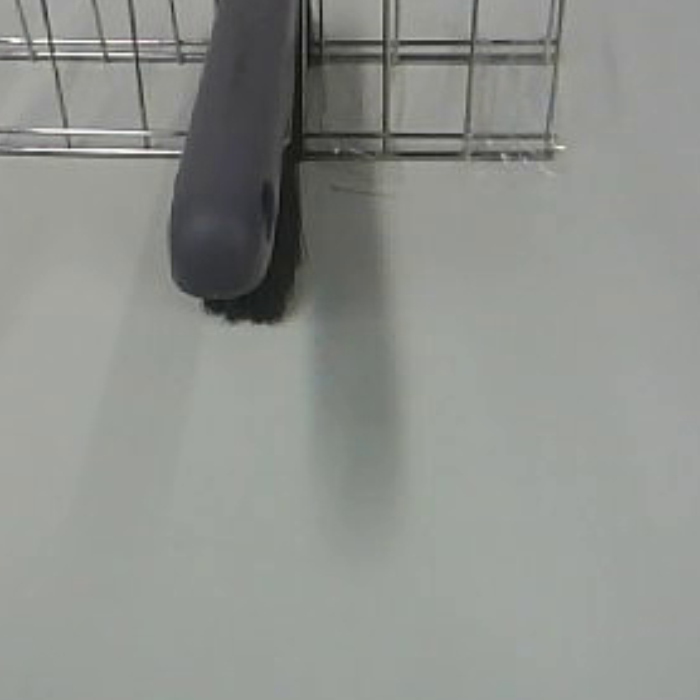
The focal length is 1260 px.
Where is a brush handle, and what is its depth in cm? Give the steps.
Location: (227, 187)
Edge pixels: (193, 123), (284, 143)
Size in pixels = √((284 - 193)² + (143 - 123)²) = 93 px
Actual size ≈ 2.7 cm
Distance = focal length × actual size / size in pixels = 1260 × 2.7 / 93 = 36.6 cm
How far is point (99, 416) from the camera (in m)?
0.48
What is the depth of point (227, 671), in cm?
40.6
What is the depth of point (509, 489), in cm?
44.8
